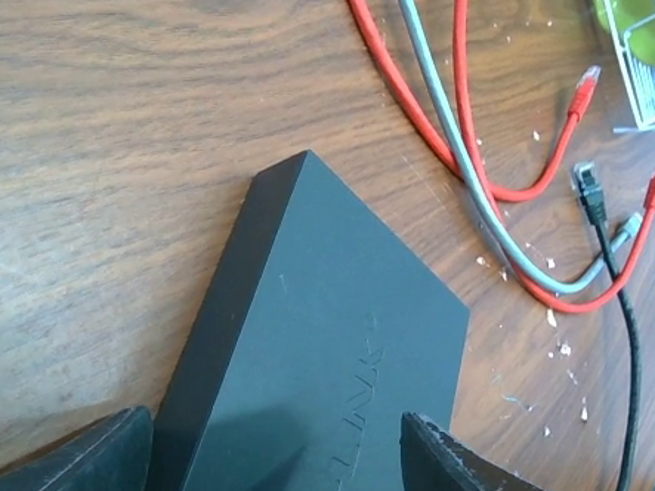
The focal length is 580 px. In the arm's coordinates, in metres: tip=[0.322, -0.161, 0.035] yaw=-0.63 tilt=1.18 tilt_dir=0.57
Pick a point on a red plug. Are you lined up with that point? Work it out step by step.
Red plug: pixel (586, 86)
Going straight down, the gripper lands at: (266, 424)
Gap right in the picture ≈ 0.281 m
Gap up in the picture ≈ 0.236 m
Picture right, in the arm's axes = (cos(yaw), sin(yaw)) = (cos(-0.63), sin(-0.63)) = (0.808, -0.589)
Picture up, in the arm's axes = (-sin(yaw), cos(yaw)) = (0.589, 0.808)
Move = gap right · picture right + gap up · picture up = 0.281 · (0.808, -0.589) + 0.236 · (0.589, 0.808) = (0.366, 0.025) m
New position = tip + move = (0.322, -0.161) + (0.366, 0.025) = (0.688, -0.136) m
Distance to move = √(0.366² + 0.025²) = 0.367 m
Lined up (within 0.02 m)? 0.367 ≥ 0.02, so no
